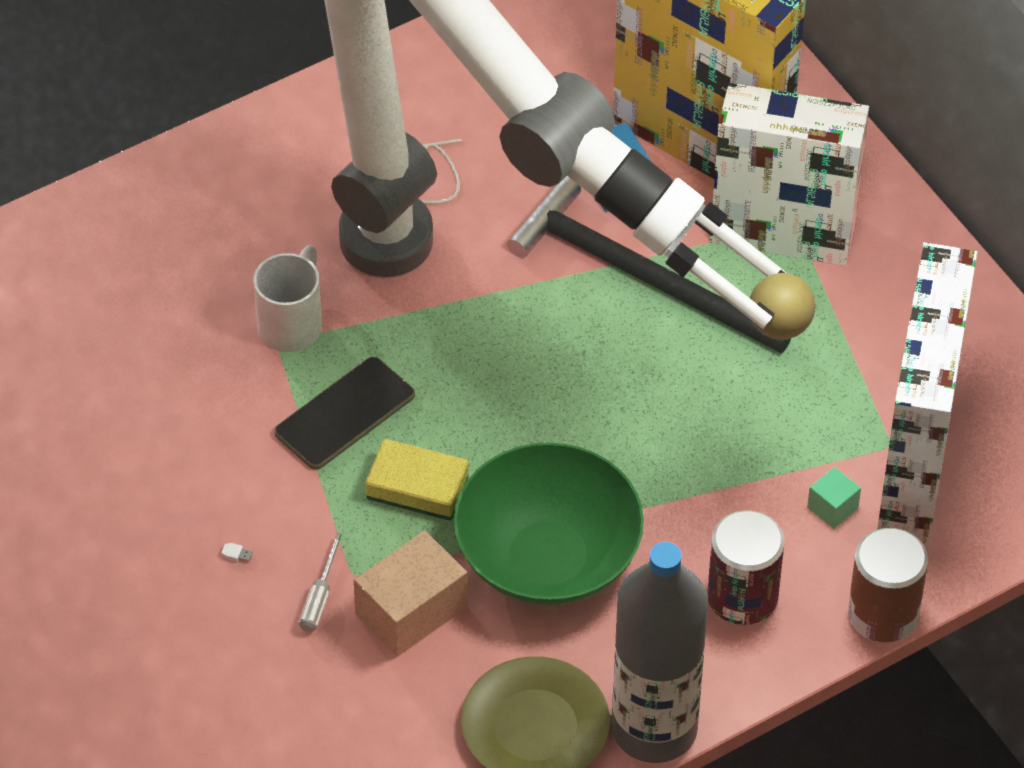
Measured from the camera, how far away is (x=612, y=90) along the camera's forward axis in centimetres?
443.9

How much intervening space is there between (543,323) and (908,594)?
1.834 feet

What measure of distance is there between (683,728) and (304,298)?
0.652m

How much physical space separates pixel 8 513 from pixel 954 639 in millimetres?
1360

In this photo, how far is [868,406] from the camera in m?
4.173

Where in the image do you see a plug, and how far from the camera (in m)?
[236,553], 4.048 m

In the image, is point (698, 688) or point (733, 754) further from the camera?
point (733, 754)

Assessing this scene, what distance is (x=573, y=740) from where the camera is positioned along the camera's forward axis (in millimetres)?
3918

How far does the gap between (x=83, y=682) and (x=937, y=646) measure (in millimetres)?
1383

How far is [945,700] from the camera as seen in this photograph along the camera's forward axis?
4918 mm

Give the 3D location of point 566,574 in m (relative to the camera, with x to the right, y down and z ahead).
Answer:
(0.057, 0.199, 4.037)

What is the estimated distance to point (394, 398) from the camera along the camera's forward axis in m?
4.167

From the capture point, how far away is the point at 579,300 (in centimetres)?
425.7

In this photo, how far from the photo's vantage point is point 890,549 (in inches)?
154.74

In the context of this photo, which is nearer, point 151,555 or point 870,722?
point 151,555

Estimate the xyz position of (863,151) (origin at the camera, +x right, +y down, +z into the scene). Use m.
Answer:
(0.383, -0.253, 4.213)

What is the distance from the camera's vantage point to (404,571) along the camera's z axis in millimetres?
3965

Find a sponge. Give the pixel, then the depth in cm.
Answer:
[416, 479], 407.6 cm

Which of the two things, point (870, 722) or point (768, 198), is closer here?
point (768, 198)
